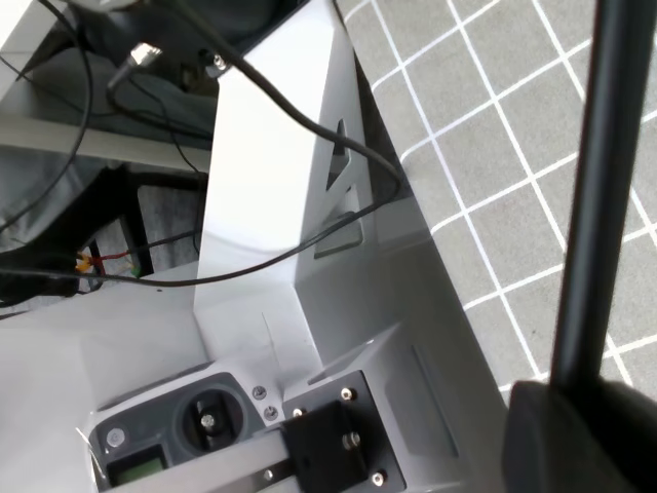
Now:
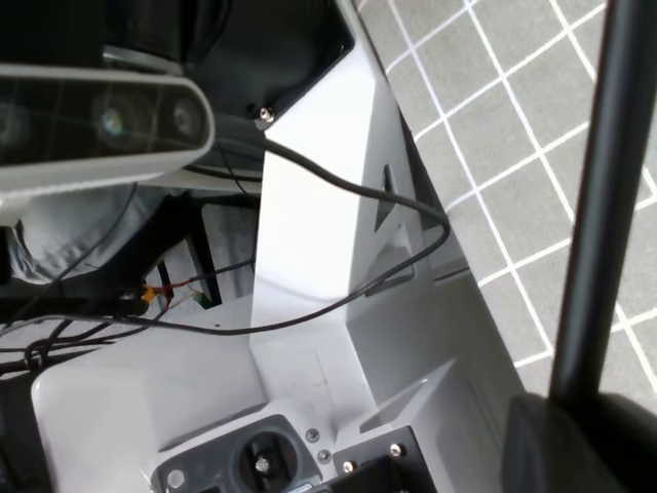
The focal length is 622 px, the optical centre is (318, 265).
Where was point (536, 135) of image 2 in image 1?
[491, 82]
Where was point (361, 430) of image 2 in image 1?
[310, 383]
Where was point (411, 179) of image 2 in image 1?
[363, 137]
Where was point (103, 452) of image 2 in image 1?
[37, 414]
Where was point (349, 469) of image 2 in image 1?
[299, 415]
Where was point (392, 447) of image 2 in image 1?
[343, 391]
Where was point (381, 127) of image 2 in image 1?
[338, 78]
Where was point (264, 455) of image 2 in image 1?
[209, 412]
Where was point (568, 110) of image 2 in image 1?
[522, 58]
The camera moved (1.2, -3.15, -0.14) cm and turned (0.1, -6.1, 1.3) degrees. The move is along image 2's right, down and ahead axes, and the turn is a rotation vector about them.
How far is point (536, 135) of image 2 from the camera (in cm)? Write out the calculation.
Same point in image 1: (491, 82)
Lens distortion: small
Without the rotation = (491, 82) rotated by (-0.1, 6.1, -1.3) degrees = (560, 72)
Parallax in y = 72 - 135 = -63 px
Pixels from centre = 72 - 265 = -193 px
Depth = (focal length * move down - pixels from centre * move ahead) / parallax = (622 * (-3.15) - (-193) * (-0.14)) / (-63) = (-1959.3 - 27.02) / (-63) = -1986.32 / (-63) = 31.5 cm
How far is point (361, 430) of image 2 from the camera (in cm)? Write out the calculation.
Same point in image 1: (310, 383)
Lens distortion: small
Without the rotation = (310, 383) rotated by (-0.1, 6.1, -1.3) degrees = (379, 384)
Parallax in y = 384 - 430 = -46 px
Pixels from centre = 384 - 265 = 119 px
Depth = (focal length * move down - pixels from centre * move ahead) / parallax = (622 * (-3.15) - 119 * (-0.14)) / (-46) = (-1959.3 - (-16.66)) / (-46) = -1942.64 / (-46) = 42.2 cm
